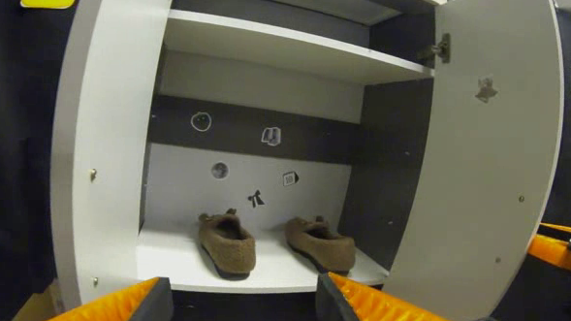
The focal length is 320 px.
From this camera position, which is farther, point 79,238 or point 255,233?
point 255,233

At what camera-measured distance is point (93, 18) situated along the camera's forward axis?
0.125m

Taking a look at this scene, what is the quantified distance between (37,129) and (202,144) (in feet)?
1.616

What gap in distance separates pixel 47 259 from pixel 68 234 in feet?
2.939

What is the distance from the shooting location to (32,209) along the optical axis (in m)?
0.674

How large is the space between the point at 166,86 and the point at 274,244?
1.562 ft

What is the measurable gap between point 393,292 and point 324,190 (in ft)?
1.139

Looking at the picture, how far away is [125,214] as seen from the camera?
0.991 ft

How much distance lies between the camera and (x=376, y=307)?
0.114m

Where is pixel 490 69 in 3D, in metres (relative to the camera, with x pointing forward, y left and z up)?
(0.400, -0.335, 0.153)

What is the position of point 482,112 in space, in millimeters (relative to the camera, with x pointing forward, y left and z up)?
(418, -317, 78)

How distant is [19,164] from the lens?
2.084 ft

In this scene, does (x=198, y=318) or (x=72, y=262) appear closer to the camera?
(x=72, y=262)

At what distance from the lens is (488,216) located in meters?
0.384

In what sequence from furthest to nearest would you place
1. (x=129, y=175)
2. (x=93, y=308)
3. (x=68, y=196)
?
(x=129, y=175)
(x=68, y=196)
(x=93, y=308)

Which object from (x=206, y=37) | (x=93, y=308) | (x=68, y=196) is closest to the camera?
(x=93, y=308)

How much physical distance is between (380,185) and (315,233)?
187 millimetres

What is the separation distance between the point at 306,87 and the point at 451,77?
1.175 ft

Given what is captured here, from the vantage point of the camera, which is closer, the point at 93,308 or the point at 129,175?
the point at 93,308

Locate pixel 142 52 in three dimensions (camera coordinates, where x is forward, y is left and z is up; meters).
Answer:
(0.276, 0.145, 0.125)

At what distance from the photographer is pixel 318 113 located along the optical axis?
0.757 meters

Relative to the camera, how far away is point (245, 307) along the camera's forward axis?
67.2 centimetres

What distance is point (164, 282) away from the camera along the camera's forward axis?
0.140 meters
